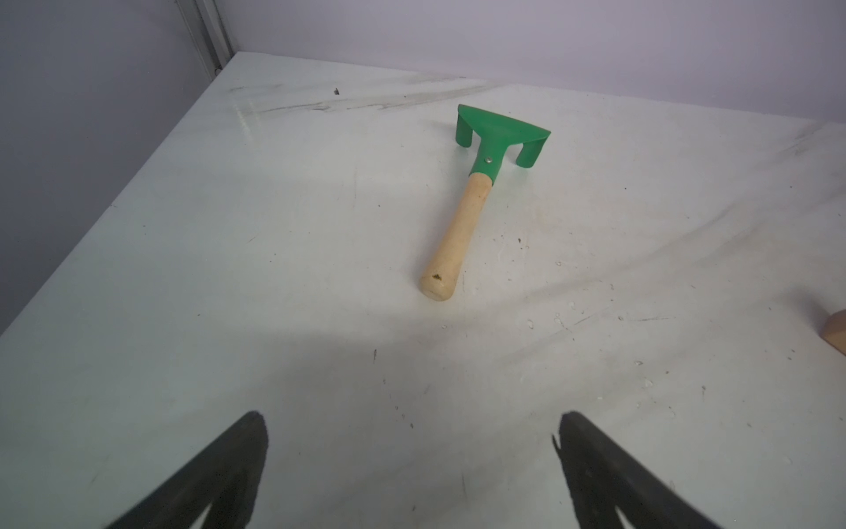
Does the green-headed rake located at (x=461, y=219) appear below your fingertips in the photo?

No.

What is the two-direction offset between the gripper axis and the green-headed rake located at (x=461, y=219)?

1.1 in to the right and 0.9 in up.

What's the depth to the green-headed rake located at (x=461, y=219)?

7.6 in.

